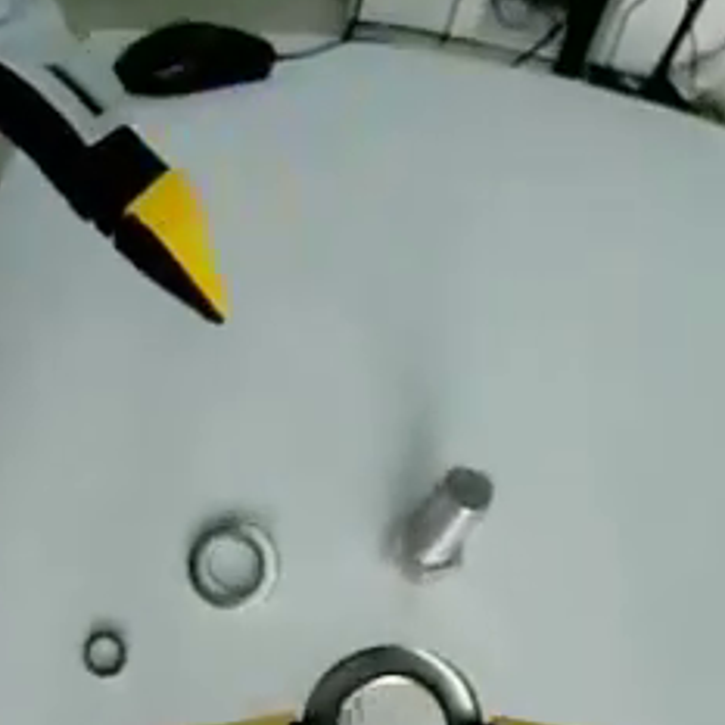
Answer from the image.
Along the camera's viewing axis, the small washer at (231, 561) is 25.5 centimetres out.
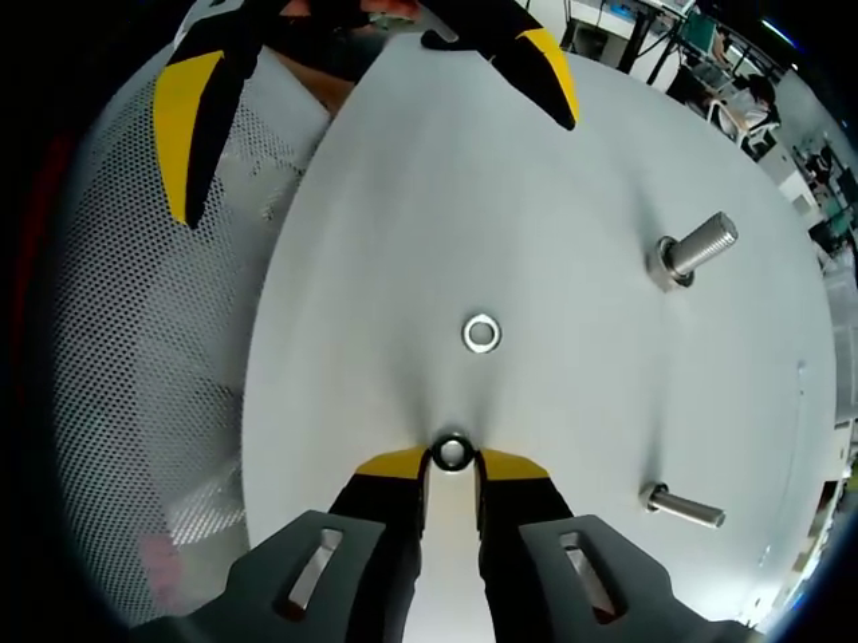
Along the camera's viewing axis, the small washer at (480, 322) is 13.4 centimetres out.
